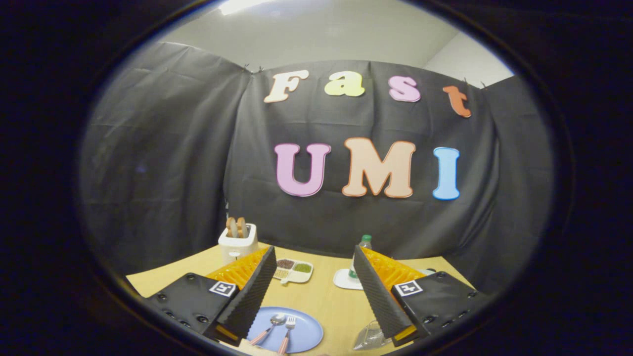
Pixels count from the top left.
more remote of pixel (384, 221) and the tray seen at (295, 271) = pixel (384, 221)
more remote of pixel (412, 272) and pixel (373, 178) = pixel (373, 178)
more remote of pixel (408, 257) and pixel (275, 132) = pixel (275, 132)
range to pixel (282, 138) (centimetres) = 86
